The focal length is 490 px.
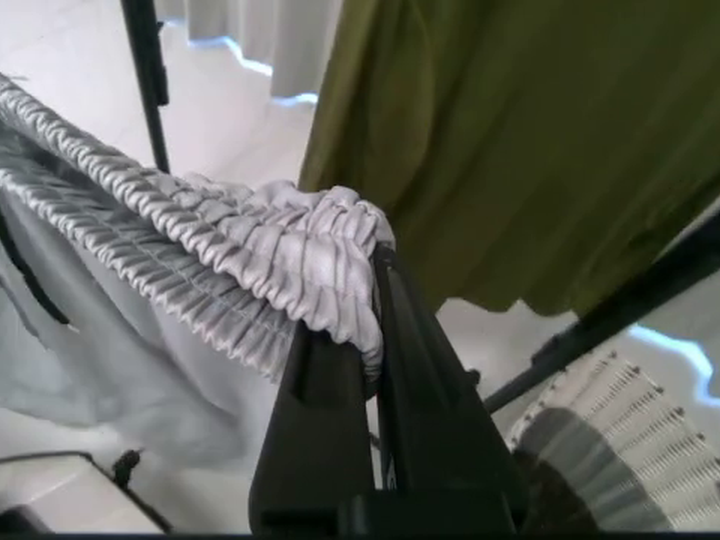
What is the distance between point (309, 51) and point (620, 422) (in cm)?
122.0

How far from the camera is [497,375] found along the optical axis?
1163 mm

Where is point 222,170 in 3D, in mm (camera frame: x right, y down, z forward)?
(-387, -281, 1332)

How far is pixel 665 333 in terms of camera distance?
1.292m

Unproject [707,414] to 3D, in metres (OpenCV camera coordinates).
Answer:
(0.837, 0.351, 1.238)

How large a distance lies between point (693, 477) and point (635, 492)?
0.117m

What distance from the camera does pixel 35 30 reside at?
4.863 feet

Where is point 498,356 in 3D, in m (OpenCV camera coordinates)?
(0.330, 0.207, 1.195)

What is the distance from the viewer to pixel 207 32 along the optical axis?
1602mm

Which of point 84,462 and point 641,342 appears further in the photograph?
point 641,342

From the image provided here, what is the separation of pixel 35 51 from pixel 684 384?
2.085m

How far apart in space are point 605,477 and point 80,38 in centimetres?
184.7

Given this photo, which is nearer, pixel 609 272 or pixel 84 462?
pixel 609 272

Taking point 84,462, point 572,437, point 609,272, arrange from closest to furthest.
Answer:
point 609,272, point 84,462, point 572,437

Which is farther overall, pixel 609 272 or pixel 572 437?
pixel 572 437

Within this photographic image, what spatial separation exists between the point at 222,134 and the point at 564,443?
1.173 m

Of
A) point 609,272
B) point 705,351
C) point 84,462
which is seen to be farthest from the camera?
point 705,351

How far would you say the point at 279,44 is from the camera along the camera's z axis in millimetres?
1394

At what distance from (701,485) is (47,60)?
186.4 centimetres

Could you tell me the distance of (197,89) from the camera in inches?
58.76

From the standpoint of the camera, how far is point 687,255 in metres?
0.441

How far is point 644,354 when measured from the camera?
1293 millimetres

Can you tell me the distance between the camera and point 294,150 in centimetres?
142.5
